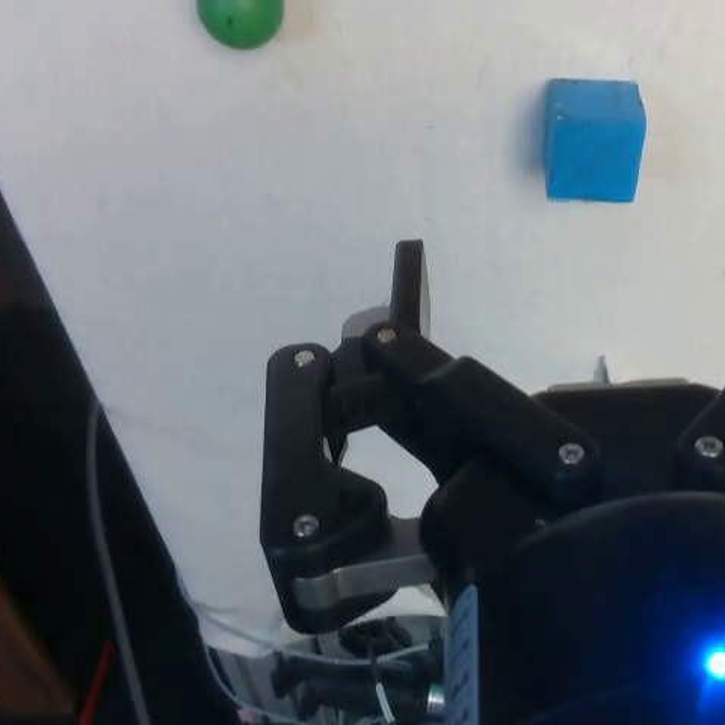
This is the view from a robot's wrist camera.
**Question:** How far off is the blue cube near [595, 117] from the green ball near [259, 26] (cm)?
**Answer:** The estimated distance from the blue cube near [595, 117] to the green ball near [259, 26] is 17.6 cm.

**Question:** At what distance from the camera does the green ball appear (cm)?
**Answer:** The depth of the green ball is 46.2 cm.

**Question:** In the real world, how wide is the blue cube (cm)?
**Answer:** Edge to edge, the blue cube spans 5.0 cm.

